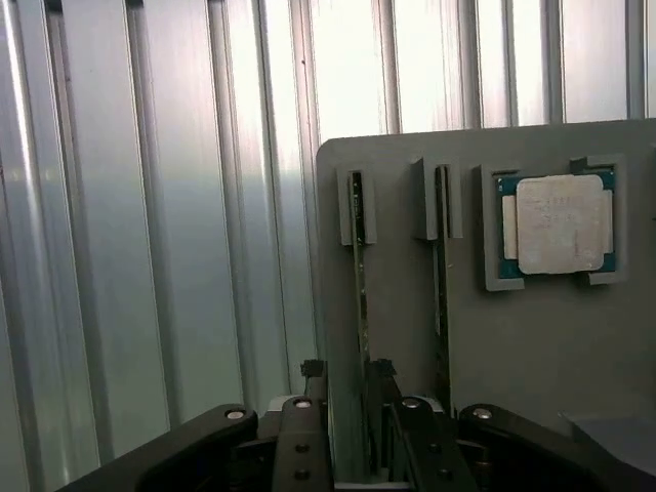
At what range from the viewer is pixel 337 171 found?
0.562 feet

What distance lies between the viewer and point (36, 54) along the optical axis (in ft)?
0.647

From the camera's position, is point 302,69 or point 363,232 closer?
point 363,232

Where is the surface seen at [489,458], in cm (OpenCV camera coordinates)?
(3.9, 4.9, 9.5)

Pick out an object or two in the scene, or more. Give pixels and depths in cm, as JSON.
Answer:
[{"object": "grey holder", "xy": [402, 306], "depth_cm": 19.4}]

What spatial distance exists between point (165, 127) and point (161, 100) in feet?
0.043

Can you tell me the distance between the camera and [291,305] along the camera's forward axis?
0.203 metres

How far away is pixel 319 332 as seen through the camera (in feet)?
0.668

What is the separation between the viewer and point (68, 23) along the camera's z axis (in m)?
0.196

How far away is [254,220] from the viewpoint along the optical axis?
7.89 inches

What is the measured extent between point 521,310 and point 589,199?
0.192 feet

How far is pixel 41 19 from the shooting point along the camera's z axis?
0.196 m

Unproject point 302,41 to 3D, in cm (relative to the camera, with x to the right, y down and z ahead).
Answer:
(-1.2, -10.2, 19.5)

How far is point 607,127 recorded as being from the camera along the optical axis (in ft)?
0.618

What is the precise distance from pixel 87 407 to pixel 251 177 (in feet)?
0.483

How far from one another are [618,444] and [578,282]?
7.3 cm
